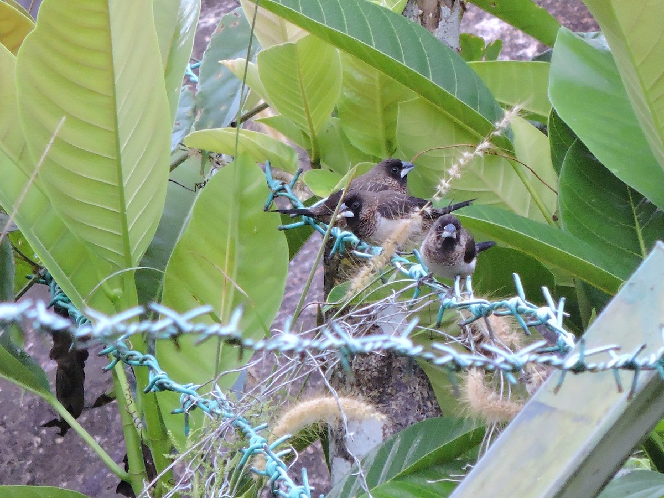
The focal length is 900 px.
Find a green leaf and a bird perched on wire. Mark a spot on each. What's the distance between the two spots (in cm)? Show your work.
Green leaf: at (222, 275), depth ≈ 61.5 cm
Bird perched on wire: at (363, 182), depth ≈ 76.3 cm
Offset in the image plane ≈ 12.6 cm
Depth offset = 76.3 - 61.5 = 14.8 cm
Distance = √(offset in the image plane² + depth offset²) = √(12.6² + 14.8²) = 19.4 cm
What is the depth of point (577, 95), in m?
0.669
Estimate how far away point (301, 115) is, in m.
0.709
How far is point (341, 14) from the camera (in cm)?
65.1
